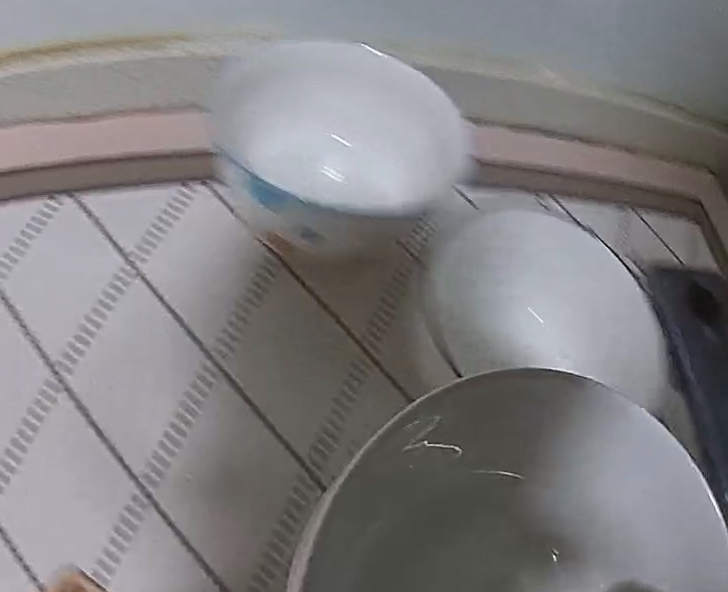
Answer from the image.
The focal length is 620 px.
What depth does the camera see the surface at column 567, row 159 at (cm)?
around 39.4 cm
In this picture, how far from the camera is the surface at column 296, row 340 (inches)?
around 10.8 in
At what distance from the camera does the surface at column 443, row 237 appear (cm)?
around 32.8 cm
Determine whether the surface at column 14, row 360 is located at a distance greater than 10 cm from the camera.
yes
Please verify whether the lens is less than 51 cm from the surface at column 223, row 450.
yes
